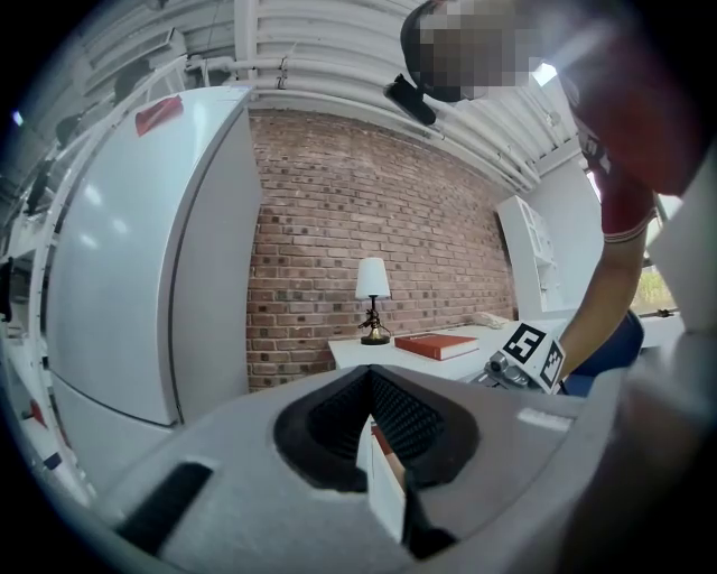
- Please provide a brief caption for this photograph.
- A gripper's view of an indoor workspace
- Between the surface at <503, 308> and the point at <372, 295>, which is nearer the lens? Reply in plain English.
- The point at <372, 295>, I think.
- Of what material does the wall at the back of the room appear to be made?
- The wall appears to be made of brick.
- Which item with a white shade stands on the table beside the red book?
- A table lamp
